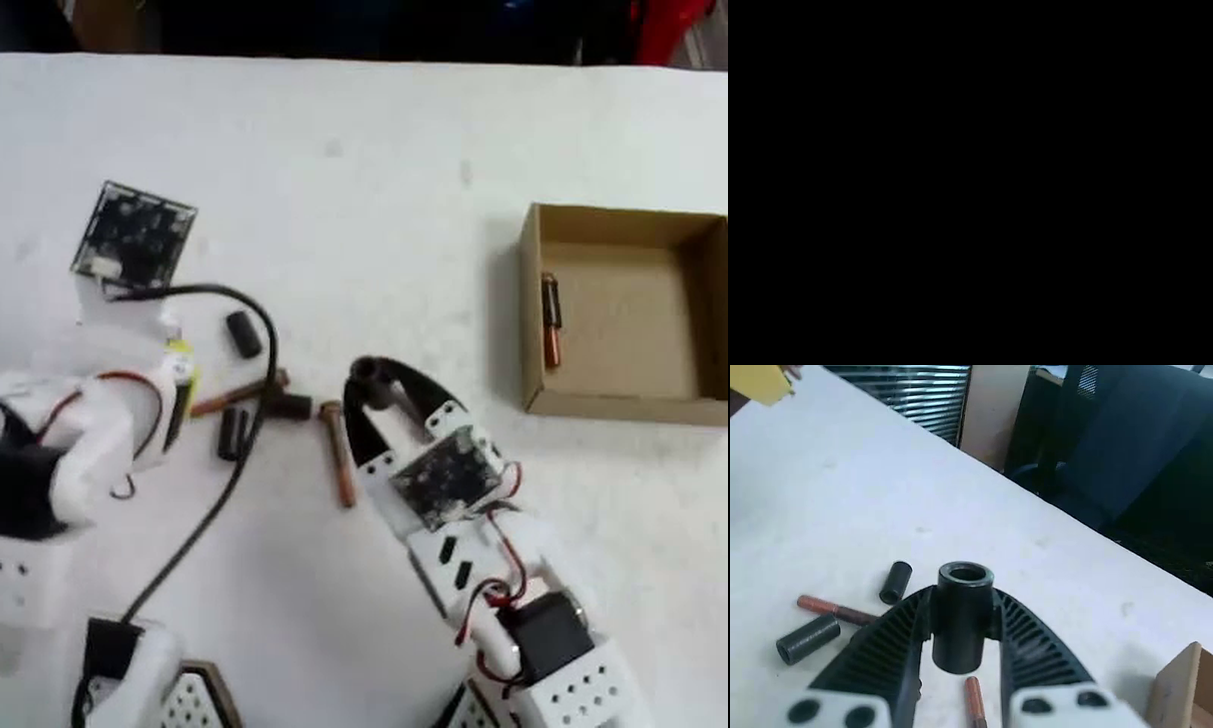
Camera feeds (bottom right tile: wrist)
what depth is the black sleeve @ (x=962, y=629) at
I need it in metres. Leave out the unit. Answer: 0.120
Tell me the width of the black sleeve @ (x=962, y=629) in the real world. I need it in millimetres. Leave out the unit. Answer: 22
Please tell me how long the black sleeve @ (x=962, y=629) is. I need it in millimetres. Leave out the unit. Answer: 42
